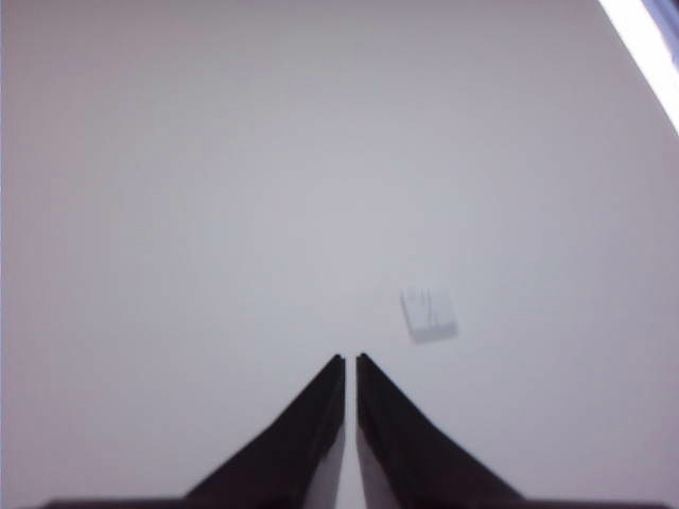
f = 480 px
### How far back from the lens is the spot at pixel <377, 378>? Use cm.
about 10.7 cm

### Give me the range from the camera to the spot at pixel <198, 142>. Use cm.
about 85.3 cm

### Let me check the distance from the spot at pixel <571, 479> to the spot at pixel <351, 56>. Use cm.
about 83.3 cm

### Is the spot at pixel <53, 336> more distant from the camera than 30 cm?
yep

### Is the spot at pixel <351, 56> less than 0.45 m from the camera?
nope

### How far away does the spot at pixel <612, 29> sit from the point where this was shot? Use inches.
about 39.1 in

